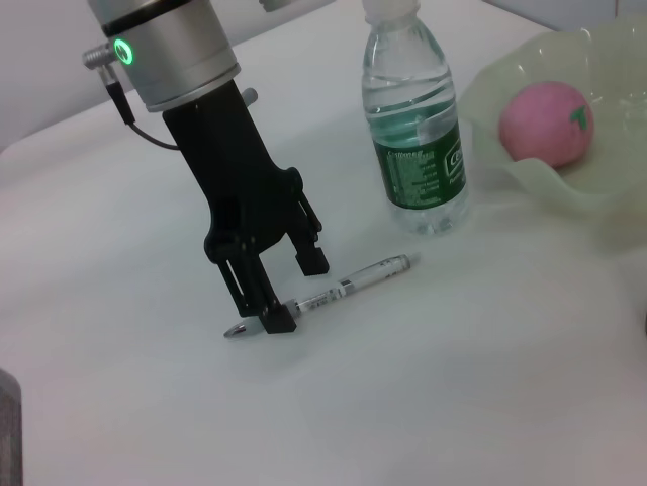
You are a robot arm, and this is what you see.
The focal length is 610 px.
distance camera the pink peach at x=546, y=125
I need it in centimetres. Roughly 43.9cm.
distance camera the green label at x=423, y=174
I need it in centimetres. Roughly 41.6cm.
distance camera the spot at pixel x=349, y=366
I need it in centimetres. Roughly 38.8cm.
distance camera the spot at pixel x=342, y=425
I need it in centimetres. Roughly 35.7cm.
distance camera the spot at pixel x=250, y=30
I need it in centimetres. Roughly 83.9cm.
distance camera the spot at pixel x=143, y=243
I need it in centimetres. Roughly 54.6cm.
The spot at pixel x=424, y=303 — depth in centimetres? Roughly 41.0cm.
